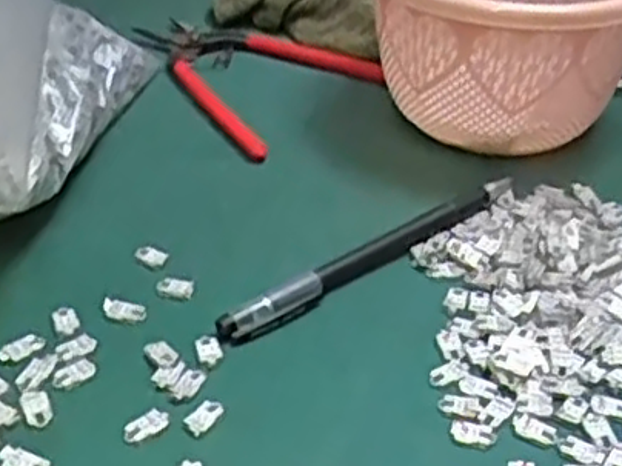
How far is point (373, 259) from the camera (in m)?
0.39
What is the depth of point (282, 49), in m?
0.51
